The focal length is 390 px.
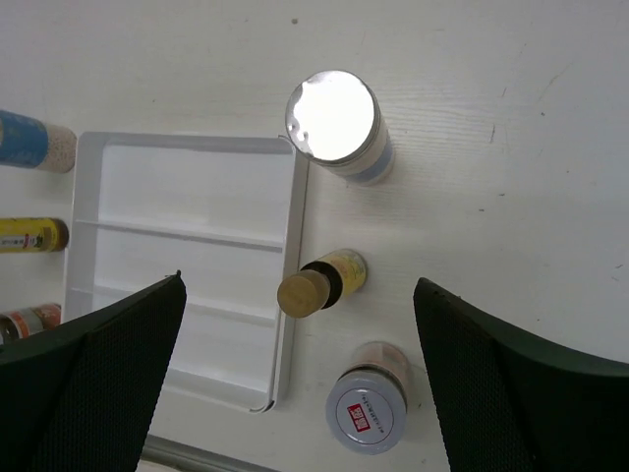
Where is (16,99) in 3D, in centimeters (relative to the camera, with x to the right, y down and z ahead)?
(-39.4, -18.7, 50.2)

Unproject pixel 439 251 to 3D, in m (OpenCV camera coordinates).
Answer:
(0.117, 0.009, 0.362)

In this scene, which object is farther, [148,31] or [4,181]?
[4,181]

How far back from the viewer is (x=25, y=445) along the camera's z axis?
70mm

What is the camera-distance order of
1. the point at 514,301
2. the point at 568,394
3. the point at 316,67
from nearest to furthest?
1. the point at 568,394
2. the point at 514,301
3. the point at 316,67

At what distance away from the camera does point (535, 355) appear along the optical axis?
76mm

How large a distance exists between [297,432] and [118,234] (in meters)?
0.308

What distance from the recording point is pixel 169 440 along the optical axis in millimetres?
458

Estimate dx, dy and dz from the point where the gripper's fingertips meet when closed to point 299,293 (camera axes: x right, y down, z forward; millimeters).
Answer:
(-4, 16, 95)

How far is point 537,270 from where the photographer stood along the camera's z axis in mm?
339

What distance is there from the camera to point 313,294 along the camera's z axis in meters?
0.242

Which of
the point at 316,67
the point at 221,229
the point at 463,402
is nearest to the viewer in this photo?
the point at 463,402

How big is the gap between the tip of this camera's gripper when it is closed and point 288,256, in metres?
0.222

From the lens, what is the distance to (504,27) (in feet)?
1.109

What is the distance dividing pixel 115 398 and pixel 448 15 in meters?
0.395

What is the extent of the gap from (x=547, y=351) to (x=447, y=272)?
29.1cm

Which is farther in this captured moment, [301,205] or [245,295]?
[245,295]

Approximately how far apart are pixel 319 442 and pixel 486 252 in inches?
10.17

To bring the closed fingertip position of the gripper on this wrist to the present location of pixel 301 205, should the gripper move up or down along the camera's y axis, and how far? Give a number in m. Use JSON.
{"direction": "up", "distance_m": 0.054}

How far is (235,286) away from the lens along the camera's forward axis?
0.417m

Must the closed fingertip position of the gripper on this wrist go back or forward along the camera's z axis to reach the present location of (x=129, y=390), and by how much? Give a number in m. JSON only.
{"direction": "back", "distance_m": 0.044}

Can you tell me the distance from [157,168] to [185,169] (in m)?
0.037

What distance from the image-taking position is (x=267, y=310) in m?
0.407

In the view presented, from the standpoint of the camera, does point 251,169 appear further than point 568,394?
Yes

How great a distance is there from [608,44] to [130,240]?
0.510 m

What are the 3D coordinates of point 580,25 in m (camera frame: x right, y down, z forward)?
(0.224, -0.183, 0.322)

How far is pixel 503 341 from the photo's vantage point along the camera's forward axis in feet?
0.279
